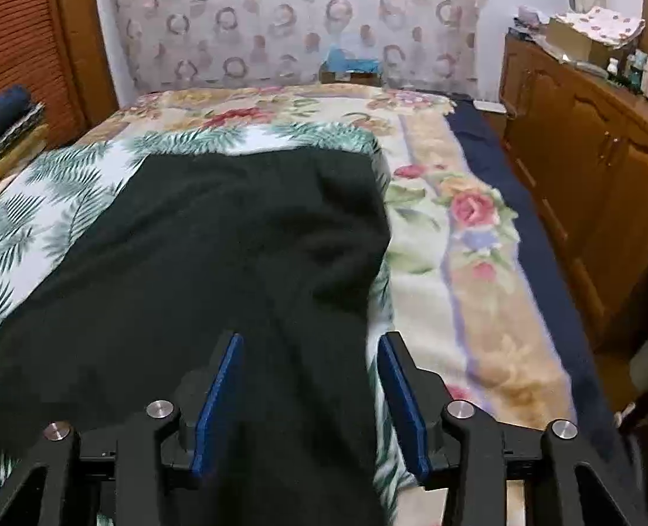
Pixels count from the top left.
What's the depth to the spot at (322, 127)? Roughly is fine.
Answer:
about 0.41 metres
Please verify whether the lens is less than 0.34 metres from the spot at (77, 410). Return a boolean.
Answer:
true
